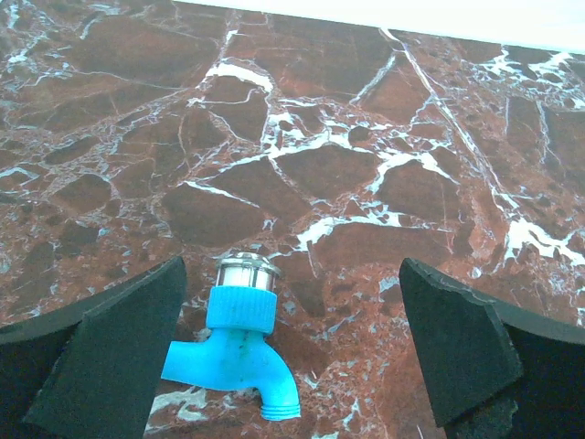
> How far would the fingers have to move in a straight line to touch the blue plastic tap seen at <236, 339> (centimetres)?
5.9 cm.
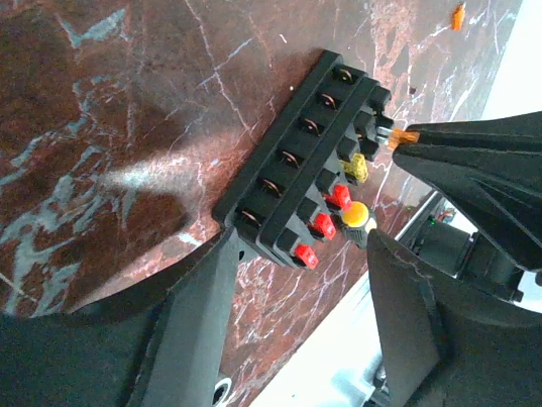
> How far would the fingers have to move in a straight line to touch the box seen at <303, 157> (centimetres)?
3.2 cm.
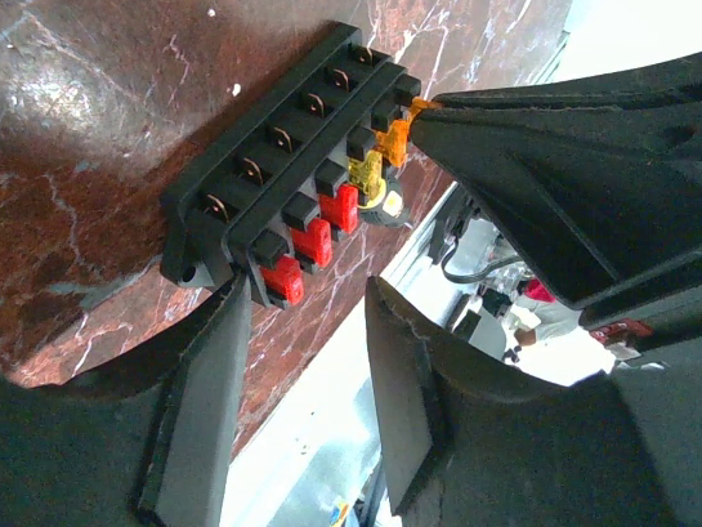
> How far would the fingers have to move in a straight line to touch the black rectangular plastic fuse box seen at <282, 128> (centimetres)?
4.5 cm.
